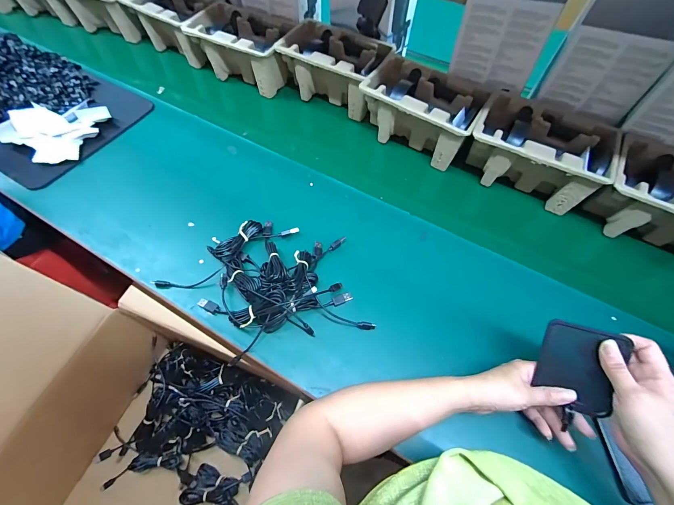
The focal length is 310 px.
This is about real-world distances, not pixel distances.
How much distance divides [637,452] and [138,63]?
50.97 inches

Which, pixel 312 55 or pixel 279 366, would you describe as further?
pixel 312 55

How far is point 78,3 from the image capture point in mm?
814

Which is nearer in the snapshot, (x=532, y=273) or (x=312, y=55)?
(x=532, y=273)

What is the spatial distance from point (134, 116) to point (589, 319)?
965mm

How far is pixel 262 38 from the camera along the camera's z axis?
730 mm

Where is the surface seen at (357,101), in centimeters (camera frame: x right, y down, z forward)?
(4.4, -32.2, 65.9)

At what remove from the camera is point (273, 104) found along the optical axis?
2.563 feet

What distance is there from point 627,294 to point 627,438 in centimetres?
35.6

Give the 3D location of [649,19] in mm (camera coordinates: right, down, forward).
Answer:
(556, -414, 549)

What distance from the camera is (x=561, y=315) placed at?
0.503 metres

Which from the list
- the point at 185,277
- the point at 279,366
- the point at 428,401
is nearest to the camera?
the point at 428,401

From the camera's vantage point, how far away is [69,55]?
0.996m

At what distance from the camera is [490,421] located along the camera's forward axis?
15.96 inches

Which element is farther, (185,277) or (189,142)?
(189,142)

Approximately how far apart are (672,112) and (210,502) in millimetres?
1051

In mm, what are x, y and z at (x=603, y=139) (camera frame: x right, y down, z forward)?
(460, -195, 534)

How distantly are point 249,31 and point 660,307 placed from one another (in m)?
0.999

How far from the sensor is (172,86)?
0.892 m

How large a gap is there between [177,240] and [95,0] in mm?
728

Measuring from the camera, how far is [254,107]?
0.794m

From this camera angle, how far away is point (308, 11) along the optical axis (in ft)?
2.446

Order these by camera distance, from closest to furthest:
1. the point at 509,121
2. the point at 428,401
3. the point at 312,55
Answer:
1. the point at 428,401
2. the point at 509,121
3. the point at 312,55
